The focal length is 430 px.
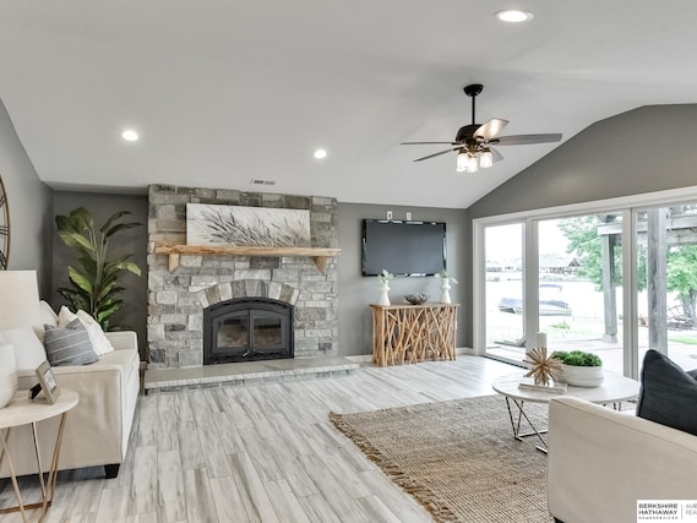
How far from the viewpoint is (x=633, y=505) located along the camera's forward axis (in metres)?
1.68

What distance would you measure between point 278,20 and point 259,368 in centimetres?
361

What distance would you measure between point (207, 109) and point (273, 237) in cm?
195

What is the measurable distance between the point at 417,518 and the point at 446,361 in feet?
12.6

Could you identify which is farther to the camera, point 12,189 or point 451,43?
point 12,189

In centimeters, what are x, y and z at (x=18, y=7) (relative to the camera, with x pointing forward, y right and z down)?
(247, -193, -149)

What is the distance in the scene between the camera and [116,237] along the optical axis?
523 centimetres

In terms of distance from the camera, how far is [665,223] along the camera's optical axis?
4136 millimetres

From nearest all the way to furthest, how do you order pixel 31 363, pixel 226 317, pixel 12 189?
pixel 31 363 → pixel 12 189 → pixel 226 317

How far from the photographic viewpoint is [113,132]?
12.8ft

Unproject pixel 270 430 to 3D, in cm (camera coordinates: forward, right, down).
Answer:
(338, -62, 133)

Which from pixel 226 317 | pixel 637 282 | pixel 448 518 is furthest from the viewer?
pixel 226 317

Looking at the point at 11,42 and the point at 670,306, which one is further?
the point at 670,306

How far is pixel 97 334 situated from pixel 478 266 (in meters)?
5.00

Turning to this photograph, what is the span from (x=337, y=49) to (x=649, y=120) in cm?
309

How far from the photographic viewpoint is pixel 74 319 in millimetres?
3460

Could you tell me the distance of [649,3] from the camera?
7.05ft

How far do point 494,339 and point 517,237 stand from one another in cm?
154

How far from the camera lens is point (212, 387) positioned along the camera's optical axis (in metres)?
4.54

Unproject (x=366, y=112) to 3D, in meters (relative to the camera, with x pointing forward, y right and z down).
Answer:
(3.96, 0.16, -1.36)

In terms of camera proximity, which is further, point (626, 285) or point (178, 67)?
point (626, 285)

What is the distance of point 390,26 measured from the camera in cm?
260

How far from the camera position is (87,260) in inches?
183
